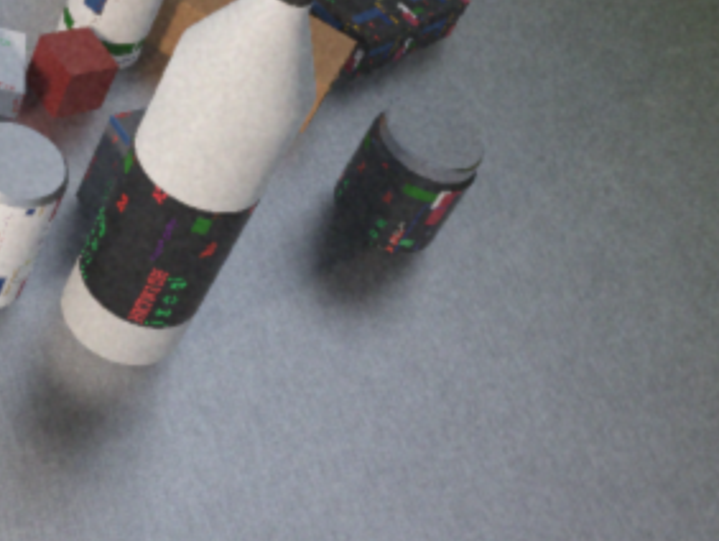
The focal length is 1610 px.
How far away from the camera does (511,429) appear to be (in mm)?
1187

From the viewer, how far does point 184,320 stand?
1.057 metres

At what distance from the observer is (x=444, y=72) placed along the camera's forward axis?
4.776 ft

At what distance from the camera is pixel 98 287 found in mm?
1032

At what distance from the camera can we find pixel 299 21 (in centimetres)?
90.7

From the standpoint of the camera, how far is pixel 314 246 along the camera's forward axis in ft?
4.026

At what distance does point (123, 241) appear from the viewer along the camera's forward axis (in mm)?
1001

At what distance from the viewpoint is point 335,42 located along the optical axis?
1.321 meters

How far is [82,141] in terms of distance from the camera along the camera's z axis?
3.914 feet
